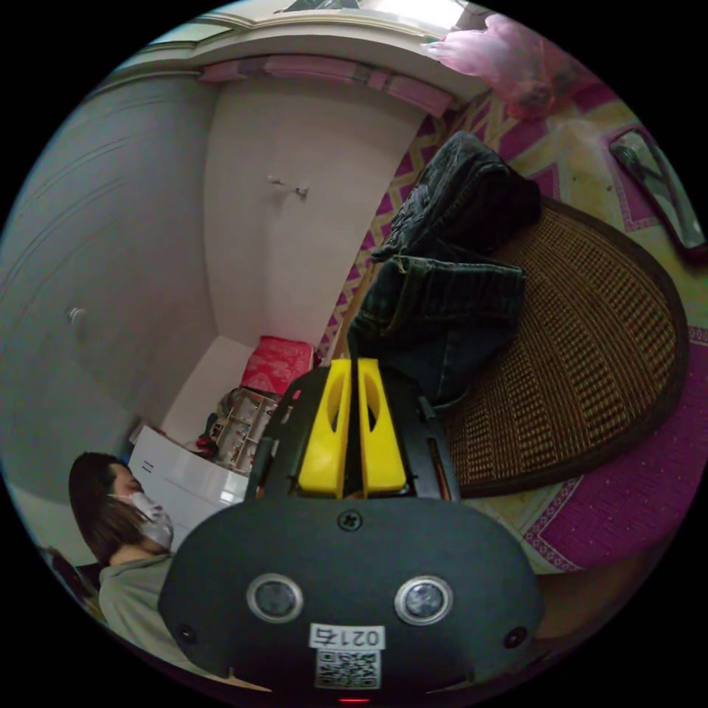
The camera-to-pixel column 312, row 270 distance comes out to 2.5 m.
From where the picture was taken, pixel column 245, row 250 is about 2.3 m away.
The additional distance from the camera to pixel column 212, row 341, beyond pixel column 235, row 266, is 0.9 m.
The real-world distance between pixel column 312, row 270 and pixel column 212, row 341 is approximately 2.5 m.
